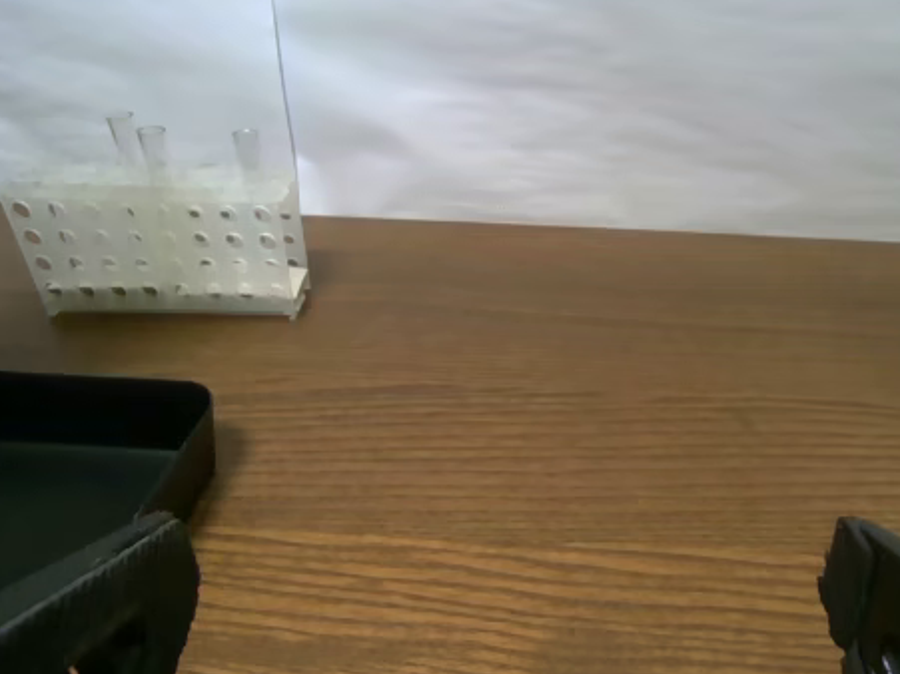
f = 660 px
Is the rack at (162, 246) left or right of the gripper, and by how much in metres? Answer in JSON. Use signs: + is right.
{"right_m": -0.239}

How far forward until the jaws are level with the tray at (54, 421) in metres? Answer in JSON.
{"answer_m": 0.209}

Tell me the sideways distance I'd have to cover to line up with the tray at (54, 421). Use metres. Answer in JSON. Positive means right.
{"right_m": -0.245}

